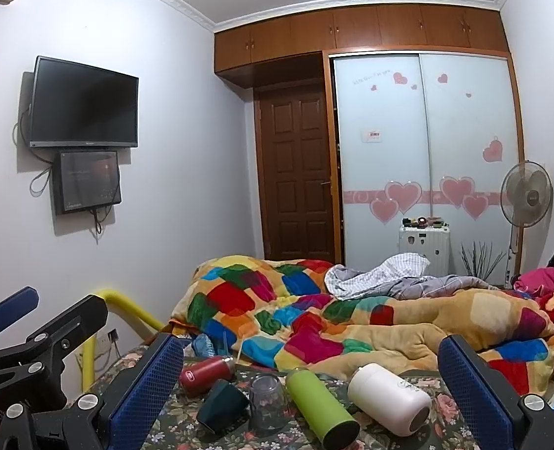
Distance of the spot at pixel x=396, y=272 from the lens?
approximately 1.109m
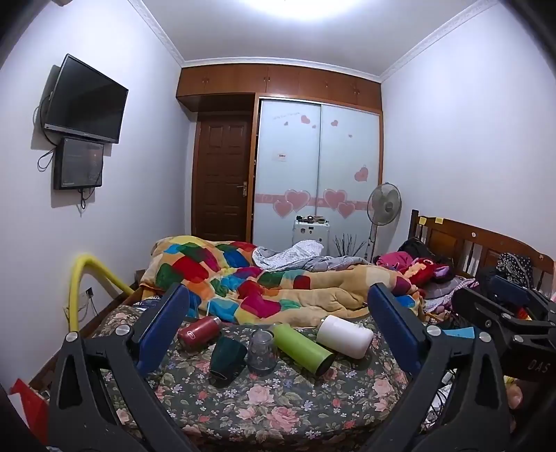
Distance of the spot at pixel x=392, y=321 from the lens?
approximately 0.082m
